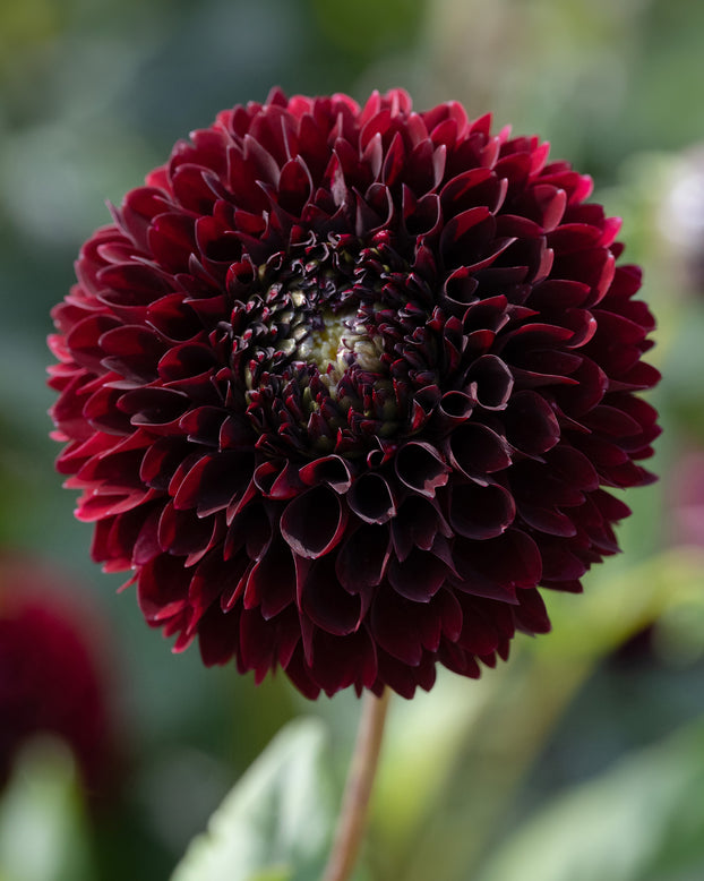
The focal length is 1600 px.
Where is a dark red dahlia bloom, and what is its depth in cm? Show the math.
Pixel: (354, 390)
Edge pixels: (137, 584), (590, 181)
Span in pixels = √((590 − 137)² + (584 − 181)²) = 606 px
Actual span ≈ 8.2 cm
Distance = focal length × actual span / span in pixels = 1600 × 8.2 / 606 = 21.7 cm
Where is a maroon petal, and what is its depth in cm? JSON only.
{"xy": [314, 522], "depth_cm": 21.1}
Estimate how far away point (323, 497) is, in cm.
21.6
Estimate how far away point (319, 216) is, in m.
0.220
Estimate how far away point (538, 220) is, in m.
0.218
